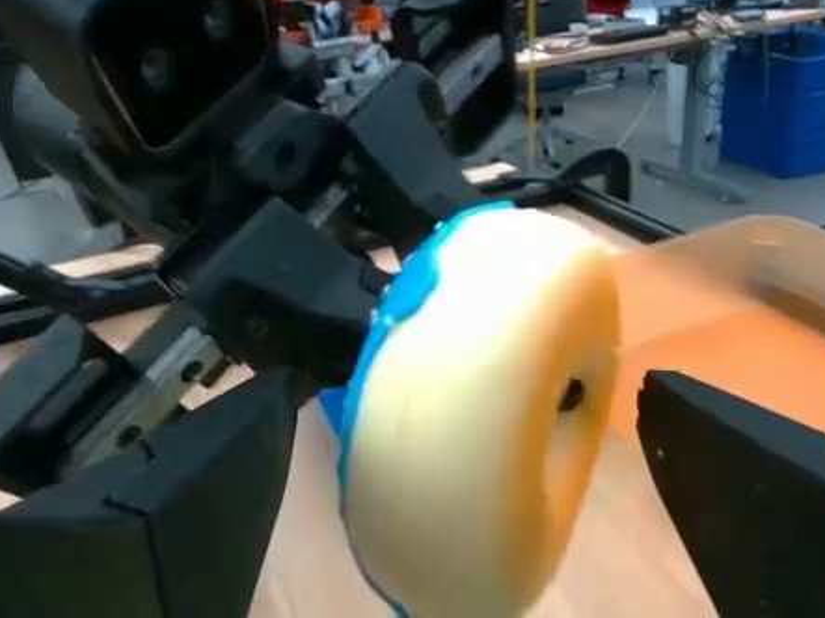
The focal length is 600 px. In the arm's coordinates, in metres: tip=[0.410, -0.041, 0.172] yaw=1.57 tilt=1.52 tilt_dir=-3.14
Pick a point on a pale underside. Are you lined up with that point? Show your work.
Pale underside: pixel (486, 395)
Where the gripper would land if lowered straight down: (463, 388)
Offset right in the image: about 0.002 m
Offset up in the image: about -0.024 m
Image right, in the arm's axes = (cos(yaw), sin(yaw)) = (cos(1.57), sin(1.57)) = (0.001, 1.000)
Image up, in the arm's axes = (-sin(yaw), cos(yaw)) = (-1.000, 0.001)
Move = offset right * image right + offset up * image up = 0.002 * (0.001, 1.000) + (-0.024) * (-1.000, 0.001) = (0.024, 0.002) m
Target = tip + move = (0.410, -0.041) + (0.024, 0.002) = (0.434, -0.039) m
Length of the move = sqrt(0.024^2 + 0.002^2) = 0.024 m
Lined up (within 0.02 m)? 0.024 >= 0.02, so no
